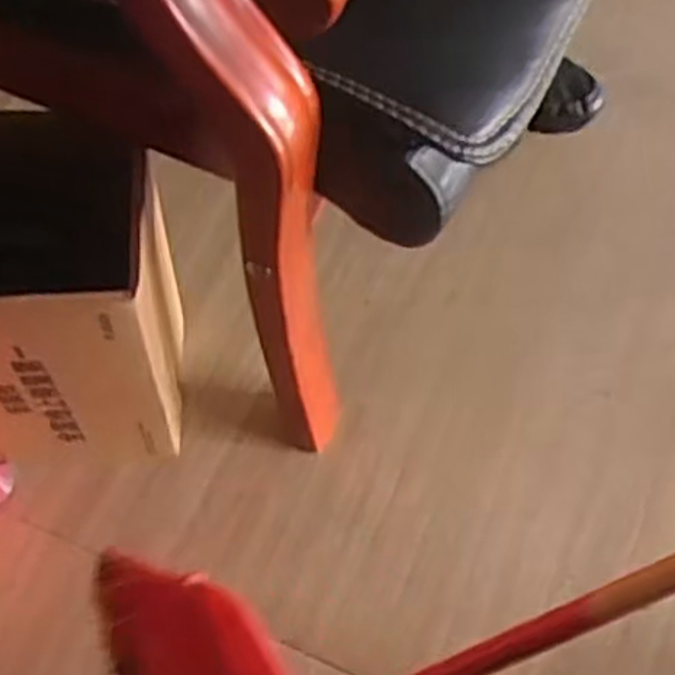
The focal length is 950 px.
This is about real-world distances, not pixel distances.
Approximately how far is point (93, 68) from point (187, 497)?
44.4 centimetres

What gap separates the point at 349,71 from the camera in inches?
22.90

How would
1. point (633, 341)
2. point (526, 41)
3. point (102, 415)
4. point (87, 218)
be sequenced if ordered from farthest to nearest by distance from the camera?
point (633, 341), point (102, 415), point (87, 218), point (526, 41)

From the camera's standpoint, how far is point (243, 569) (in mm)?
906

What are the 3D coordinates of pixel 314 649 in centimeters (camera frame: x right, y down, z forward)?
(-2.2, 29.6, 88.3)

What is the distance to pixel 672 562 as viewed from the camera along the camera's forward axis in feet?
1.86

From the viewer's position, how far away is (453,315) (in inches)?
40.77

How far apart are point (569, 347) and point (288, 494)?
352 mm

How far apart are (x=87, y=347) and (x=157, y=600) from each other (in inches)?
8.36

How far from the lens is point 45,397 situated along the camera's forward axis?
773 mm

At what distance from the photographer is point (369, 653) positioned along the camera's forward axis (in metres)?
0.89

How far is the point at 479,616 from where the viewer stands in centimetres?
92.4

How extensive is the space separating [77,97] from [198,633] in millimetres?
417

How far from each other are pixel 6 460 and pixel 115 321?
1.031 feet

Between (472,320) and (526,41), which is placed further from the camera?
(472,320)

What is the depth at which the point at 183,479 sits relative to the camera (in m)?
0.93

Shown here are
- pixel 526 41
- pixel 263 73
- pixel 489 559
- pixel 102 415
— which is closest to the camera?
pixel 263 73

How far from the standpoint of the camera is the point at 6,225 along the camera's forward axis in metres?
0.70

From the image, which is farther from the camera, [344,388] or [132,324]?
[344,388]

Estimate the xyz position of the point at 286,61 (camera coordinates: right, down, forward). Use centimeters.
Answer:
(-3.0, -16.3, 57.0)

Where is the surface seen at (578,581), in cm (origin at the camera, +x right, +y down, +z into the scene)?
(24.2, 24.5, 94.7)

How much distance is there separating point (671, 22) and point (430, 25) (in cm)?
72.8

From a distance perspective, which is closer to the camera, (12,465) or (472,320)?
(12,465)
